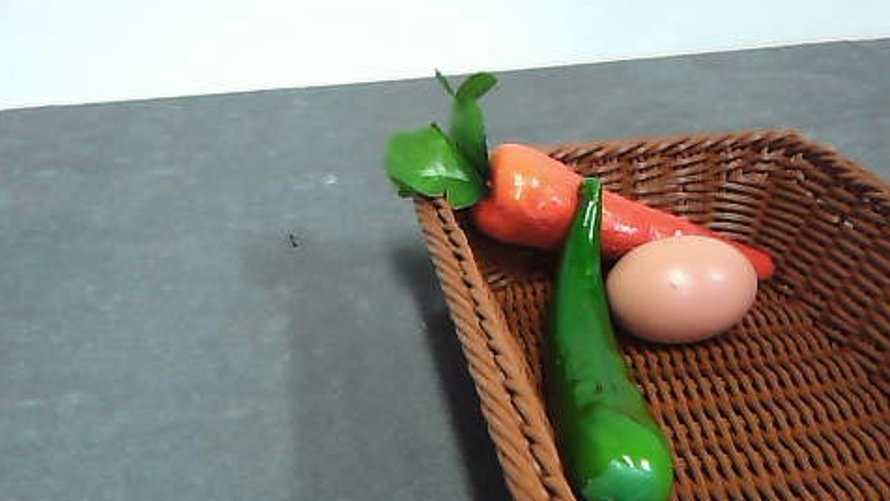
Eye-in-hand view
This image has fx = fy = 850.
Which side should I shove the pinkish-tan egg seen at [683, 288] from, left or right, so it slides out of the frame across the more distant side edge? right
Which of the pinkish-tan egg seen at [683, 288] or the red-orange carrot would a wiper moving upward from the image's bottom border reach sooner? the pinkish-tan egg
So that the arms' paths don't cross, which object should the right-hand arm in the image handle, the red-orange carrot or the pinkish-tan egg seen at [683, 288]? the pinkish-tan egg
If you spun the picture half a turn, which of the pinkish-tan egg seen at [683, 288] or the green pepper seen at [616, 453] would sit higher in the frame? the green pepper
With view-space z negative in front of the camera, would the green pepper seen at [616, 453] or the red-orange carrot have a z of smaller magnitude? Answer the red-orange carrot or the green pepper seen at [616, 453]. the green pepper
